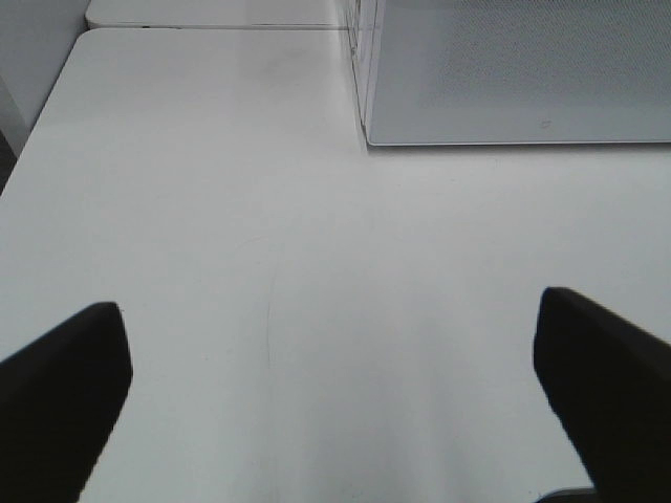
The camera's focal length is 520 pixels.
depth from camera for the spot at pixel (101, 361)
4.2 inches
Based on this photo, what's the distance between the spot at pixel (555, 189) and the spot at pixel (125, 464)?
17.5 inches
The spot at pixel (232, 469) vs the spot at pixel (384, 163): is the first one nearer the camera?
Yes
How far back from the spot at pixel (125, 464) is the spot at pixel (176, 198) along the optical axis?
6.5 inches
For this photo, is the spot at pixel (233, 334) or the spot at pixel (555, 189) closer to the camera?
The spot at pixel (233, 334)
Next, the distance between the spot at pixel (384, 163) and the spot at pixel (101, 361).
18.0 inches
